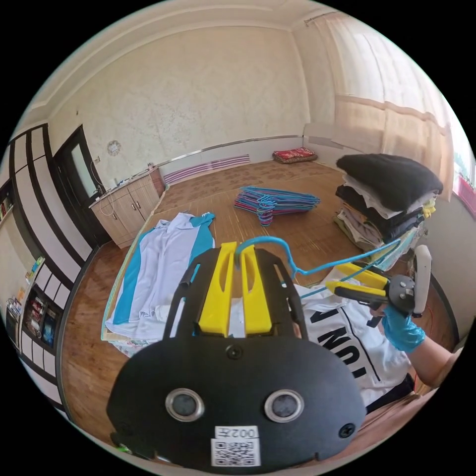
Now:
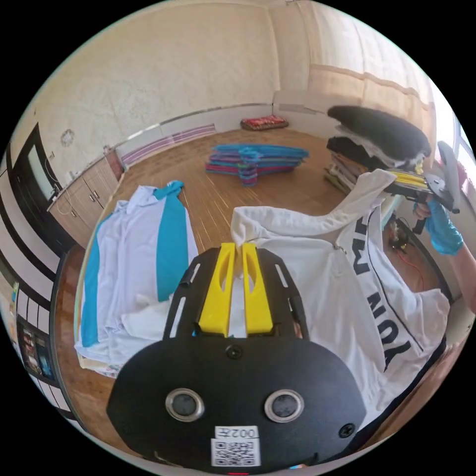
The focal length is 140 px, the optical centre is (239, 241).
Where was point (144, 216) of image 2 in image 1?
[181, 238]
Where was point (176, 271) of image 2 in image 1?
hidden
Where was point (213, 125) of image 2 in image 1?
[248, 156]
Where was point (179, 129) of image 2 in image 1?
[217, 157]
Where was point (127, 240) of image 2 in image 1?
[166, 254]
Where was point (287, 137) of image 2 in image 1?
[312, 172]
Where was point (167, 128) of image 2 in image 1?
[207, 155]
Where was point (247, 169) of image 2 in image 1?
[263, 214]
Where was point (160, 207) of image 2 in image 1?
[194, 233]
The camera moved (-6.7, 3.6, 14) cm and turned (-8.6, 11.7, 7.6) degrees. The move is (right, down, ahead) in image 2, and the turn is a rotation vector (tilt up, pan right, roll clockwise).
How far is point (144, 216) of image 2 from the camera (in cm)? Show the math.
Same point in image 1: (181, 238)
Lens distortion: too large to triangulate
Depth: about 49.9 cm
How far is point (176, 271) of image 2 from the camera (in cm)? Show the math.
Same point in image 1: hidden, so can't triangulate
Depth: about 32.4 cm
